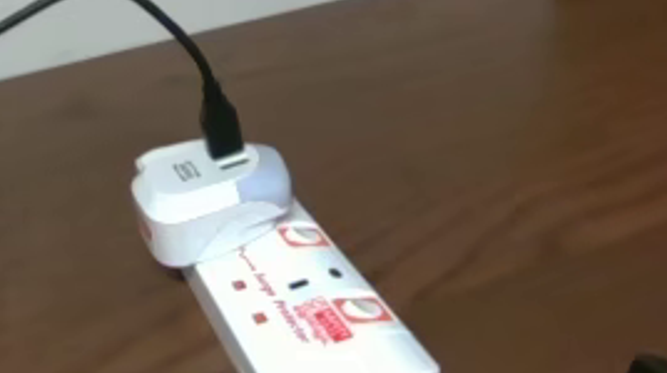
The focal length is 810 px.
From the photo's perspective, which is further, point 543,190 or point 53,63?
point 53,63

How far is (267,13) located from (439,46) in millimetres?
147

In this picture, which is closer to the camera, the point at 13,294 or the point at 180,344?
the point at 180,344

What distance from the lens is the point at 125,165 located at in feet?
1.53

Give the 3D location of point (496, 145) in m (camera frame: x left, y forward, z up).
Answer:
(-0.088, 0.471, 0.023)

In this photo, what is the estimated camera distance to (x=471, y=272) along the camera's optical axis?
0.38 meters

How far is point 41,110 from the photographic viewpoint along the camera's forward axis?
53.2 cm

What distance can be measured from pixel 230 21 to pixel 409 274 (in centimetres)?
33.2

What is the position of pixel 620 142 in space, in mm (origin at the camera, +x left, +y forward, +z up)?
(-152, 468, 24)

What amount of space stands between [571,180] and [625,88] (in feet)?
0.37

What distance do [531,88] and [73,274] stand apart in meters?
0.30

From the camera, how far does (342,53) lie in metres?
0.59

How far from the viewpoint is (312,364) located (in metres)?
0.30

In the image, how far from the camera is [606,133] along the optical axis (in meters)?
0.48

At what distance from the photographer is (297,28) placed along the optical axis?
2.080 feet

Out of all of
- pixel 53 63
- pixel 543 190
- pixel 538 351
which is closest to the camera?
pixel 538 351

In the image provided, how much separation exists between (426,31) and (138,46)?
22.0 cm

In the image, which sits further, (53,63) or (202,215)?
(53,63)

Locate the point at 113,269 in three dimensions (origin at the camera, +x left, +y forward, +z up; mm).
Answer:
(107, 382, -41)

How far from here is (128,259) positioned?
38.9 cm

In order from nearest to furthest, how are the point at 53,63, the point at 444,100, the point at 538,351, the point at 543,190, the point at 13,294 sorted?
the point at 538,351
the point at 13,294
the point at 543,190
the point at 444,100
the point at 53,63

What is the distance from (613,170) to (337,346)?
21.2cm

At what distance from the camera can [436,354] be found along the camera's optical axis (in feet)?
1.11
